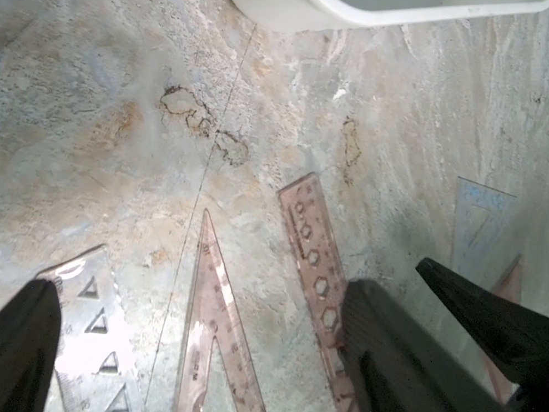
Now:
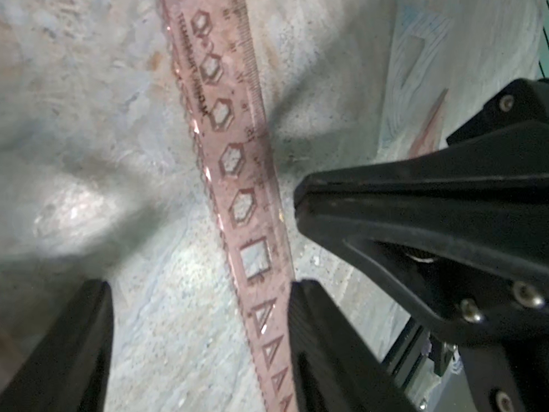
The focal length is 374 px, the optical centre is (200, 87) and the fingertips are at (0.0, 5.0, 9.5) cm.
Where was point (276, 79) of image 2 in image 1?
[370, 221]
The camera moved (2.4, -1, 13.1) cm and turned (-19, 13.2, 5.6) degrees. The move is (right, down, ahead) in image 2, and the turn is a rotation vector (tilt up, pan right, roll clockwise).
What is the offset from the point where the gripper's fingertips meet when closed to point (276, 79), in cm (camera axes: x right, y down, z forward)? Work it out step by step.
Match in image 1: (370, 221)
Lens distortion: small
Without the rotation = (370, 221) rotated by (19, -13.2, -5.6) degrees = (273, 76)
Shift in x = 273 - 276 = -3 px, too small to triangulate
Depth by eye ≈ 13.6 cm
Right of the camera = (x - centre x) · depth / focal length = (276 - 200) · 13.6 / 374 = 2.8 cm
Down from the camera = (y - centre y) · depth / focal length = (79 - 87) · 13.6 / 374 = -0.3 cm
Offset = (right, down, depth) - fingertips = (2.8, -0.3, 13.6) - (0.0, 5.0, 9.5) = (2.8, -5.3, 4.1) cm
Would closing now pinch that exact spot? no
